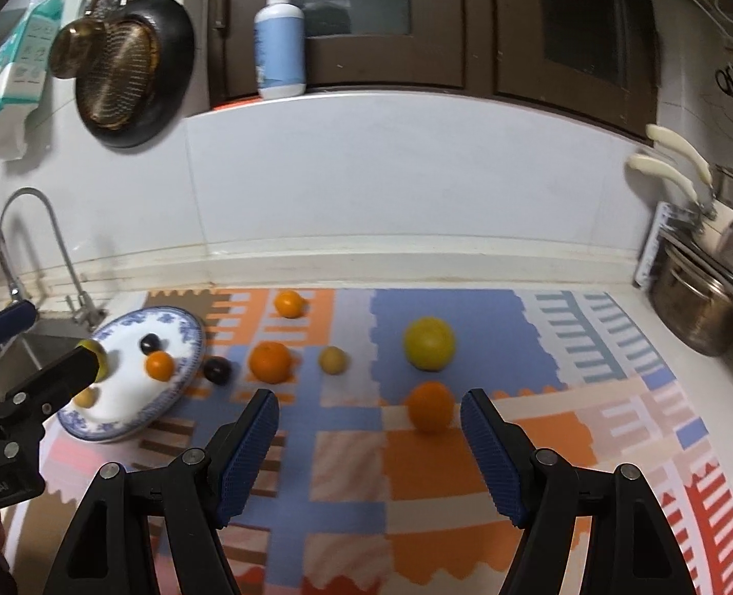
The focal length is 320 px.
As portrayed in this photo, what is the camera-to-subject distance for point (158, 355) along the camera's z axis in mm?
267

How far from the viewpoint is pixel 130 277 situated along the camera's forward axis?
422 mm

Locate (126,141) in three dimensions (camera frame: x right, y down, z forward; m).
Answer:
(-0.327, -0.215, 0.297)

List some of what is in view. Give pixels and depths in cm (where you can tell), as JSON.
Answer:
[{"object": "curved tap", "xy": [59, 240]}, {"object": "small tan fruit", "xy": [333, 359], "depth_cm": 28.1}, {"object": "blue-and-white plate", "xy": [177, 387], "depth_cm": 25.3}, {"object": "yellow-green apple", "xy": [429, 342], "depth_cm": 27.0}, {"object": "dark plum", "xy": [148, 344], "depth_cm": 29.1}, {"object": "rack", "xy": [652, 244]}]

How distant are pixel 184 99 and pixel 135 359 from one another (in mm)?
324

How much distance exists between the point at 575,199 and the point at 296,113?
391mm

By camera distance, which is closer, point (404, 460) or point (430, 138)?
point (404, 460)

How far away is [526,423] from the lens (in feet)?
0.760

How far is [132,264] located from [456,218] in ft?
1.658

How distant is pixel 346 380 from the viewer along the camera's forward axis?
28.3 cm

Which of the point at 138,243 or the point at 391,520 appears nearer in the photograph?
the point at 391,520

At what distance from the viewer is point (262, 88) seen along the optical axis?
1.024 feet

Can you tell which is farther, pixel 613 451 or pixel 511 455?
pixel 613 451

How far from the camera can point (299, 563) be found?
0.145m

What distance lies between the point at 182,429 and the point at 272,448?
0.089m

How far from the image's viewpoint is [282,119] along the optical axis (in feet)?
1.055

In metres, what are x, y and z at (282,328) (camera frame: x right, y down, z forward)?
(-0.095, 0.035, 0.347)

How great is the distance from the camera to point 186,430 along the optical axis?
0.227 metres
